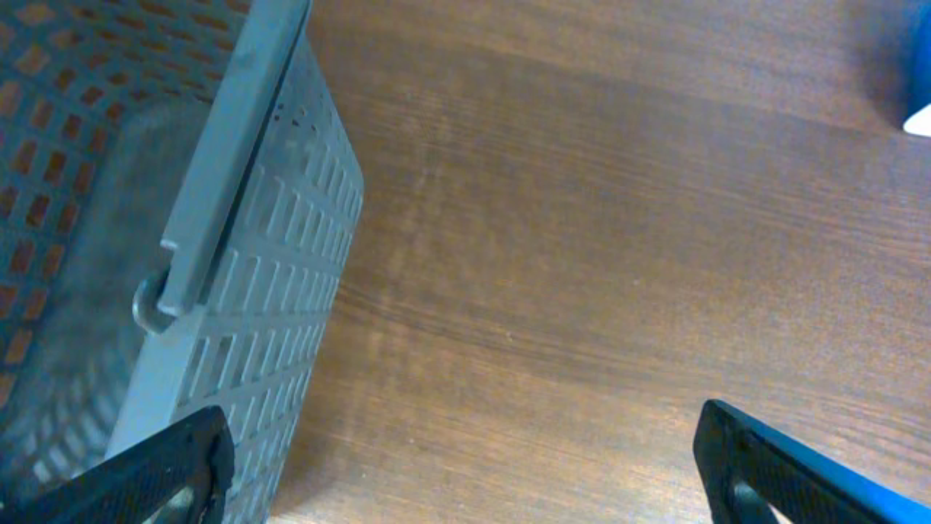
Input: Say the depth of the grey basket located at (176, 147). Measure in mm. Format: JSON
Output: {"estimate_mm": 422}
Input: What is the lateral distance, with direction, from the gripper tips to the grey basket? Measure in mm. Format: JSON Count right as positive.
Output: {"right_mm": -262}
